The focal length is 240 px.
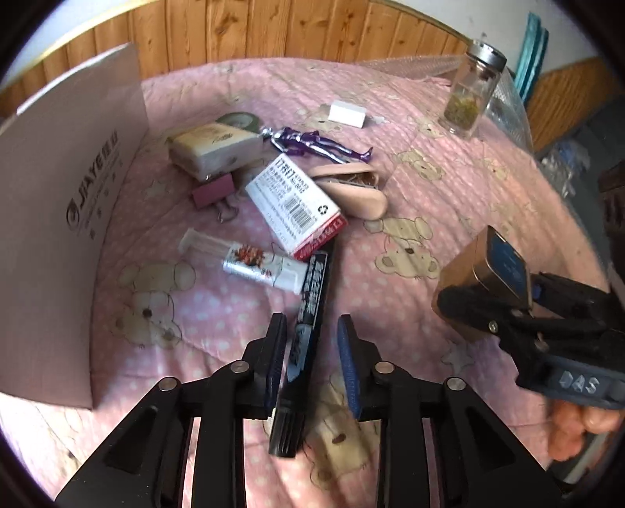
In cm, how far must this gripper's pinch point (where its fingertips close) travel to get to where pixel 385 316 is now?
4.5

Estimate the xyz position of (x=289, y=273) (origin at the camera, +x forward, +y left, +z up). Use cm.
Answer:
(13.3, 1.1, -0.8)

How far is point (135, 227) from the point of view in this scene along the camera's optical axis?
0.143m

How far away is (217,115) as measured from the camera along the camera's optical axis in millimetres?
237

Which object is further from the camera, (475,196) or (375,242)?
(475,196)

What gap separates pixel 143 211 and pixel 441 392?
21.0cm

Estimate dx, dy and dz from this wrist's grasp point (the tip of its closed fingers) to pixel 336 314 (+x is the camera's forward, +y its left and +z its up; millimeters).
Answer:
(1, -16, 4)

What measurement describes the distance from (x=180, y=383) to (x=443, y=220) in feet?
0.709

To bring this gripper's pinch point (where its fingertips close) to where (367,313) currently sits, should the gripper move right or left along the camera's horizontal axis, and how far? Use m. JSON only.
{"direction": "right", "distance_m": 0.034}

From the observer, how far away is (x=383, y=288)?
144mm

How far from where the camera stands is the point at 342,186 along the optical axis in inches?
6.16

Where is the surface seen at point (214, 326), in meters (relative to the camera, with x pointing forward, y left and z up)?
(0.119, 0.051, -0.036)

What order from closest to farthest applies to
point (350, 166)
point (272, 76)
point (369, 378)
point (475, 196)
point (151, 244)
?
point (369, 378)
point (151, 244)
point (350, 166)
point (475, 196)
point (272, 76)

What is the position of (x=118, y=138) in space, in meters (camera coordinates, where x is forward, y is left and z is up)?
(0.143, 0.169, 0.107)

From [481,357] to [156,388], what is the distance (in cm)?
18.1

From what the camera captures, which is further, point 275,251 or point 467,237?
point 467,237

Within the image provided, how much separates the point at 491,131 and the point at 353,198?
566 mm

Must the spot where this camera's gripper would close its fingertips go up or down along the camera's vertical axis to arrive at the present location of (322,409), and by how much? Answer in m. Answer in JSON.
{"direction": "down", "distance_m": 0.039}

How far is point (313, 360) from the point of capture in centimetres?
11.1

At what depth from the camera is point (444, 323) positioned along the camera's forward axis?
0.443 ft

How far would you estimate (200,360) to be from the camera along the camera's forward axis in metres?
0.108

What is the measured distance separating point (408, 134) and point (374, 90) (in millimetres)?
173

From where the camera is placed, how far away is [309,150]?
20.4 centimetres

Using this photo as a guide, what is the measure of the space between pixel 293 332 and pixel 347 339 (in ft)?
0.115

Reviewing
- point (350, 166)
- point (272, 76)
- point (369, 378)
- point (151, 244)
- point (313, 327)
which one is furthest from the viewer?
point (272, 76)

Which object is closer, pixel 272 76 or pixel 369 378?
pixel 369 378

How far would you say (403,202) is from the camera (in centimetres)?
18.9
